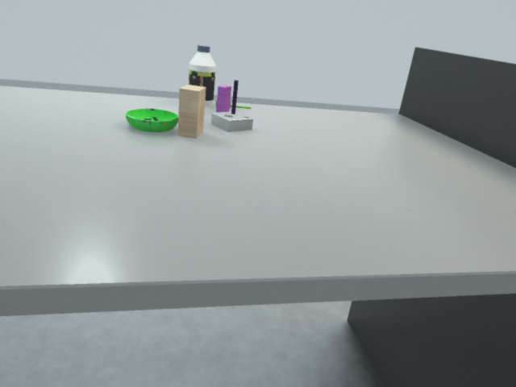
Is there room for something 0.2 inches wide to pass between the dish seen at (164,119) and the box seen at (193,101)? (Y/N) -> Y.
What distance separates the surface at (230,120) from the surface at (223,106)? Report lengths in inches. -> 6.1
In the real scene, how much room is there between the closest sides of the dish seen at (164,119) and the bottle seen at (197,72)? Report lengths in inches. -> 7.1
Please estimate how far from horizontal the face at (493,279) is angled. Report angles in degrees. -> 90
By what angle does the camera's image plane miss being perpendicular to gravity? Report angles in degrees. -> 67
